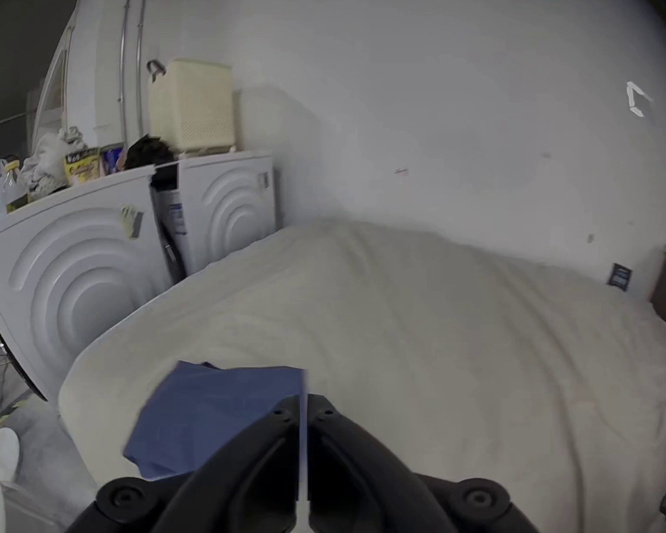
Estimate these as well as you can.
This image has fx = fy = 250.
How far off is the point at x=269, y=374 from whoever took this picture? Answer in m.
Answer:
roughly 0.348 metres
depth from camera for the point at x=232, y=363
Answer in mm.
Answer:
roughly 363 millimetres
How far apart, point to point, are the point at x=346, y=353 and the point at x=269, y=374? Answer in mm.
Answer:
roughly 132 millimetres
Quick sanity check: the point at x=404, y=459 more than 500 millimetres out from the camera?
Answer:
no
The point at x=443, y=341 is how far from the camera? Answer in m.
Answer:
roughly 0.431 metres
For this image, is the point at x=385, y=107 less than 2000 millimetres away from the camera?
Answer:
yes
